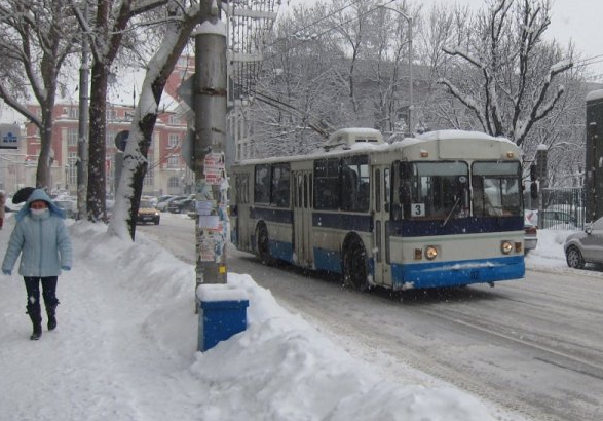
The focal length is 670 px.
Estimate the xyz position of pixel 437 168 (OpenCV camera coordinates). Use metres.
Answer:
(2.19, -0.67, 10.78)

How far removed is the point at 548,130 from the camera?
39.7m

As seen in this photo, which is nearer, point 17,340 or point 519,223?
point 17,340

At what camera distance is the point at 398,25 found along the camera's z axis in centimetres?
4108

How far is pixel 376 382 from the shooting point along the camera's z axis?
457 cm

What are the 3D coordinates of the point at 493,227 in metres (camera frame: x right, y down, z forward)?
(3.21, 0.28, 11.16)

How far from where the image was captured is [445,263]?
1081cm

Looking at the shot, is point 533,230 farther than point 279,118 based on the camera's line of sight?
No

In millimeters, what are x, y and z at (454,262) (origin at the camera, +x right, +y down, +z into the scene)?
(2491, 844, 10868)

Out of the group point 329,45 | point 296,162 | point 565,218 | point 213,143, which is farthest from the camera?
point 329,45

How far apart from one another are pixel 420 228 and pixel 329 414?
6.60 meters

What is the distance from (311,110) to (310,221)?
27438 millimetres

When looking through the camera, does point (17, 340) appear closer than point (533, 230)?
Yes

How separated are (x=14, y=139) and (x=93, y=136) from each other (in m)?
3.41

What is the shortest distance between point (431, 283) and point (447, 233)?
854mm

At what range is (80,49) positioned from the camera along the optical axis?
23.9 meters

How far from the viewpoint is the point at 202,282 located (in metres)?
6.79

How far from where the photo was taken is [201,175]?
674cm

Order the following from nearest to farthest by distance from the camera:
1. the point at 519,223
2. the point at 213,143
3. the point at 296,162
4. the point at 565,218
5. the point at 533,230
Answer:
the point at 213,143 → the point at 519,223 → the point at 296,162 → the point at 533,230 → the point at 565,218

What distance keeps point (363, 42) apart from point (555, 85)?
457 inches

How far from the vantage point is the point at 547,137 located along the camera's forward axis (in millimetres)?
39890

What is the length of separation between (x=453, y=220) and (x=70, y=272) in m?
7.18

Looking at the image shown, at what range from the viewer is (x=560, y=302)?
11072 millimetres
